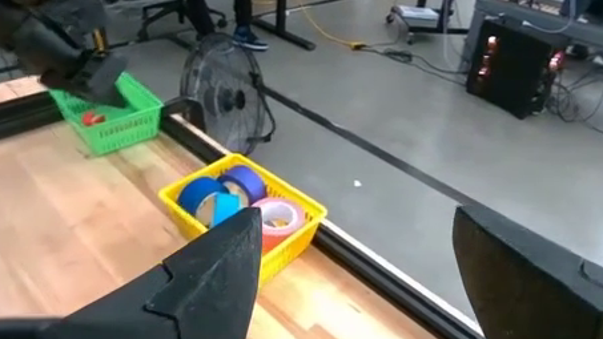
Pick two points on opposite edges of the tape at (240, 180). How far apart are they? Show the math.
True size: about 5.2 cm
Opposite edges: (228, 168), (259, 198)
Size in pixels = sqrt((259 - 228)^2 + (198 - 168)^2) = 43 px
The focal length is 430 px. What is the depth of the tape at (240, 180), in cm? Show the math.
Distance from the camera = focal length * true size / size in pixels = 430 * 5.2 / 43 = 52.0 cm
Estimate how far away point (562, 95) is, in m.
2.799
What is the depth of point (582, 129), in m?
2.645
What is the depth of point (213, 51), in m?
1.745
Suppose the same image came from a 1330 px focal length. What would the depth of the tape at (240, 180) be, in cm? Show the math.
Distance from the camera = focal length * true size / size in pixels = 1330 * 5.2 / 43 = 160.8 cm
